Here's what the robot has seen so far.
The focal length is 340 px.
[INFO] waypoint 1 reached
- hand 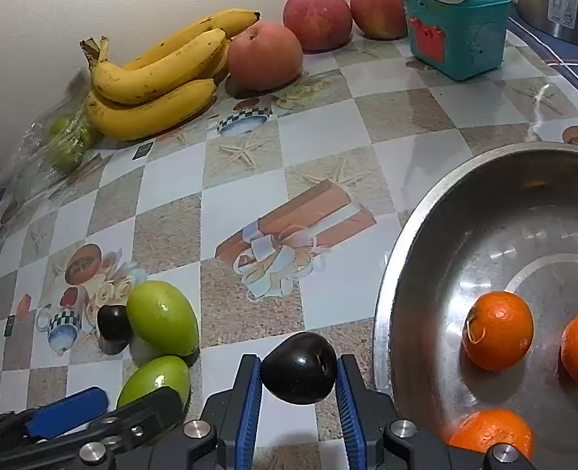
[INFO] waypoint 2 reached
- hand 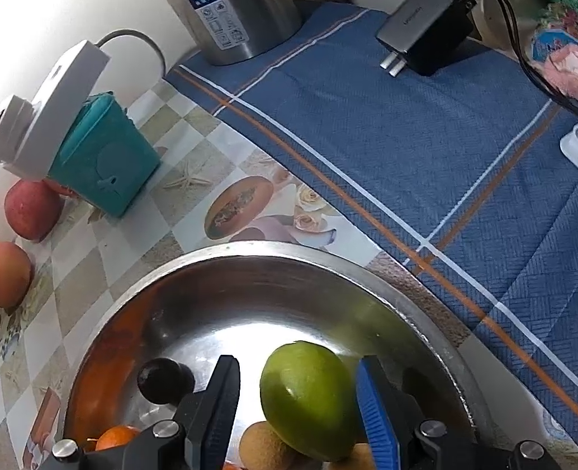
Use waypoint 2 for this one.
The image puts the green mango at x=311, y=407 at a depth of 11 centimeters.
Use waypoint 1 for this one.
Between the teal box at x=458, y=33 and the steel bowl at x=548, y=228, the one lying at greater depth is the teal box.
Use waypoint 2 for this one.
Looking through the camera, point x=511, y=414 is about 11 centimeters away.
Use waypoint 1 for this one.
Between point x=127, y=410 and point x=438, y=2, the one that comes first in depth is point x=127, y=410.
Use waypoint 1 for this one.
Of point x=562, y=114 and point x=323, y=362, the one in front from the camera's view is point x=323, y=362.
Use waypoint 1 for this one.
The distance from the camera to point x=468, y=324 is 14 centimeters.
